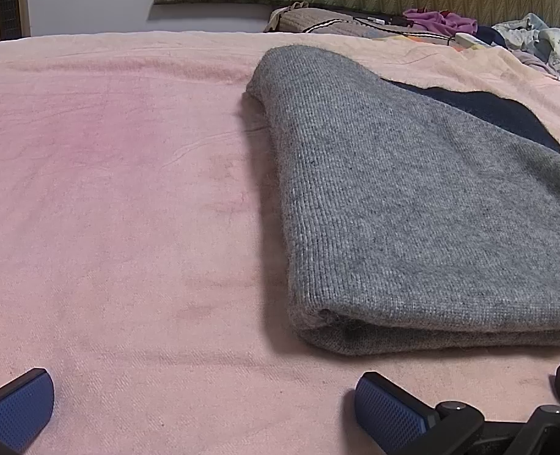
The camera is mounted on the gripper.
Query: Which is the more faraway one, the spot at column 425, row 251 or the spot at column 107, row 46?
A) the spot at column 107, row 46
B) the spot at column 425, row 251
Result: A
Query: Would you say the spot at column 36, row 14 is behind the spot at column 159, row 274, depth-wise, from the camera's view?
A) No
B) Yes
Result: B
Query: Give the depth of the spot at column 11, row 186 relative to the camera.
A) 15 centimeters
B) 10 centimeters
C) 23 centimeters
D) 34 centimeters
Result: C
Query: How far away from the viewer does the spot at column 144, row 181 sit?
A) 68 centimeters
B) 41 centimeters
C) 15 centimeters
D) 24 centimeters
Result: D
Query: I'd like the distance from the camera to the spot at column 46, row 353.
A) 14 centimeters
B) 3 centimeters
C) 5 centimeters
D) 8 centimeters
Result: A
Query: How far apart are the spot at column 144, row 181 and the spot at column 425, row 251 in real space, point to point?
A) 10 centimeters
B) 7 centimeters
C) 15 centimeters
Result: C
